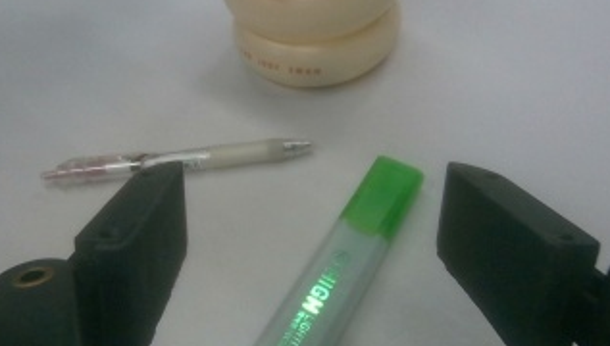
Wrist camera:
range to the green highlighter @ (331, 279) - 16.6 cm.
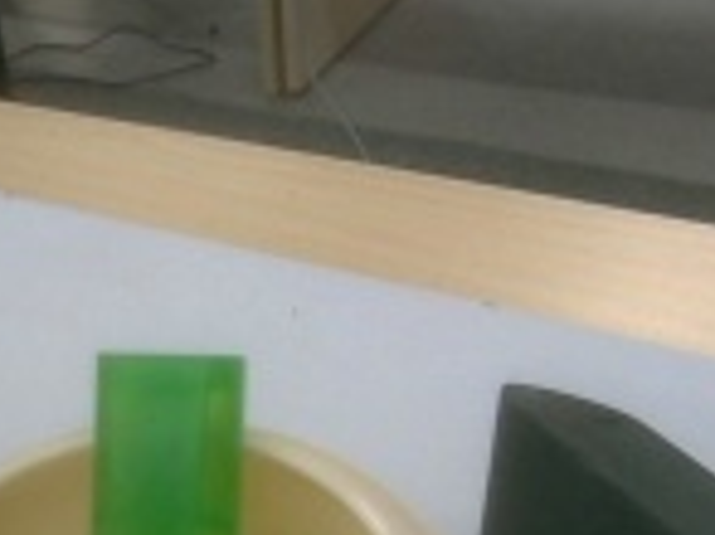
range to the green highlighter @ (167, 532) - 15.9 cm.
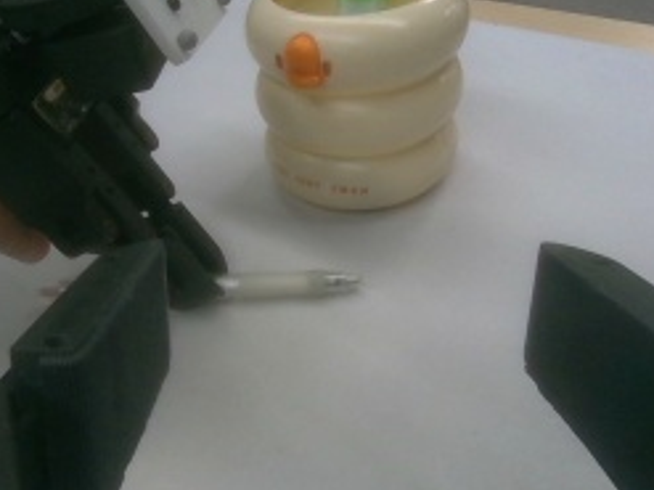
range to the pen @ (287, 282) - 25.3 cm.
